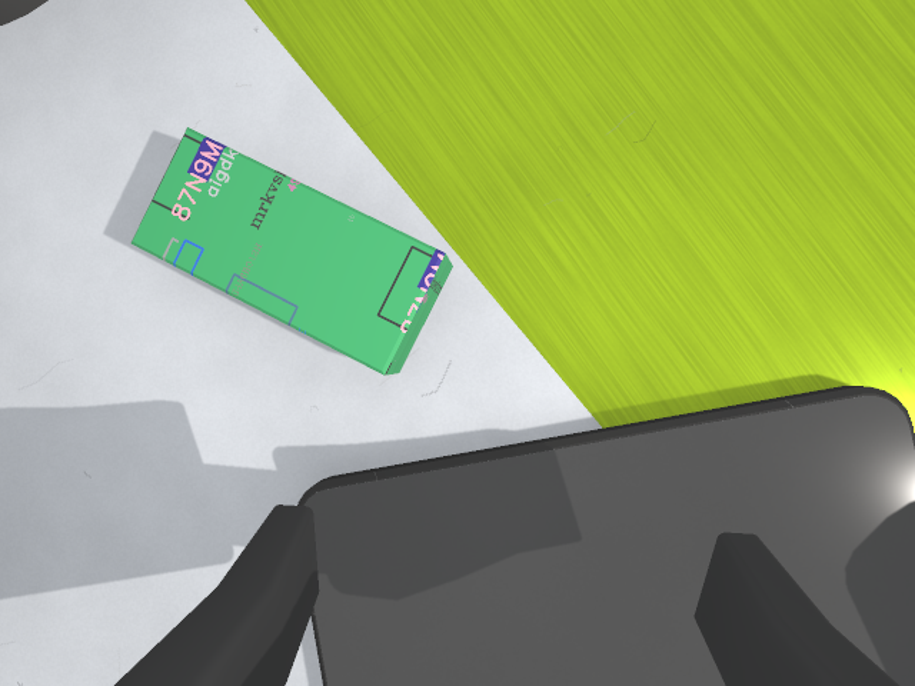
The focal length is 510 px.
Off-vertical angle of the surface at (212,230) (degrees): 90
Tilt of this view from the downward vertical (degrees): 6
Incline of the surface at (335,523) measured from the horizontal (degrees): 0
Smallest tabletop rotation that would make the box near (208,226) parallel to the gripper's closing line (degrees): 24
